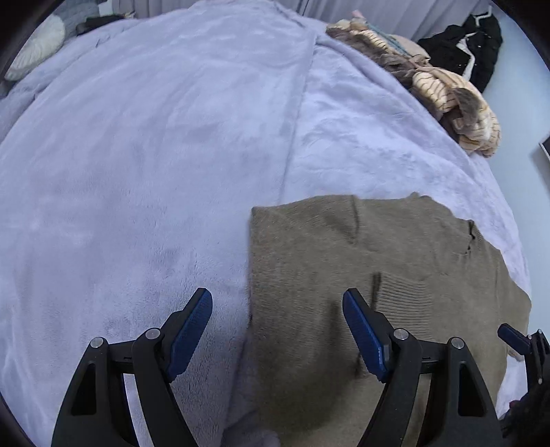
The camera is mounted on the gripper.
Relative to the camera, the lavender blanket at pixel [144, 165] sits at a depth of 15.2 cm.
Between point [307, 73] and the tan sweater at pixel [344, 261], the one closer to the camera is the tan sweater at pixel [344, 261].
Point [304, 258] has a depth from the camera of 15.4 cm.
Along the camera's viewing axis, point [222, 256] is 14.9 cm out.
